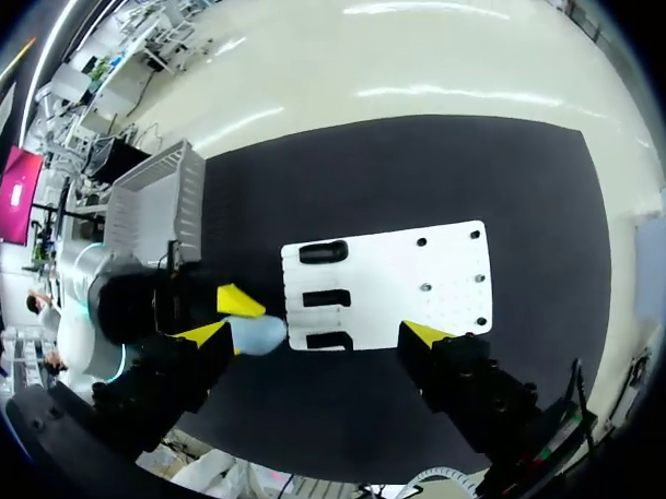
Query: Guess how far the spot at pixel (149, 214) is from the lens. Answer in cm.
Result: 43.5 cm
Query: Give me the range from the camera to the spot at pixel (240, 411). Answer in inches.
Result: 13.0 in
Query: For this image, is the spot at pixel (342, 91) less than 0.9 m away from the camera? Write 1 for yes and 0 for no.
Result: 0
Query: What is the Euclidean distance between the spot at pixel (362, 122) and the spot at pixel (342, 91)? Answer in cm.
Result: 113.4 cm
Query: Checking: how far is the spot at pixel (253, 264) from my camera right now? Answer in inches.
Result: 13.7 in
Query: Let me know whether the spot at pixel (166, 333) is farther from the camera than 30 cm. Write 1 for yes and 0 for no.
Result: 0
